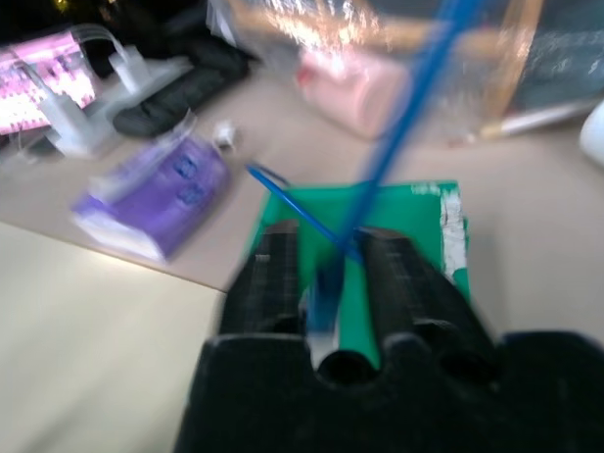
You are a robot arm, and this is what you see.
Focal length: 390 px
camera-to-spot at (170, 159) minus camera-to-spot at (254, 325)?
A) 0.05 m
B) 0.08 m
C) 0.27 m
D) 0.15 m
C
camera-to-spot at (139, 180) minus camera-to-spot at (449, 345)?
A) 0.90 m
B) 0.26 m
C) 1.66 m
D) 0.48 m
B
camera-to-spot at (283, 30) minus camera-to-spot at (38, 356)?
A) 0.02 m
B) 0.03 m
C) 0.05 m
D) 0.09 m
C
Compute the depth of the spot at (584, 447) in camera coordinates.
A) 0.05 m
B) 0.29 m
C) 0.08 m
D) 0.16 m
A
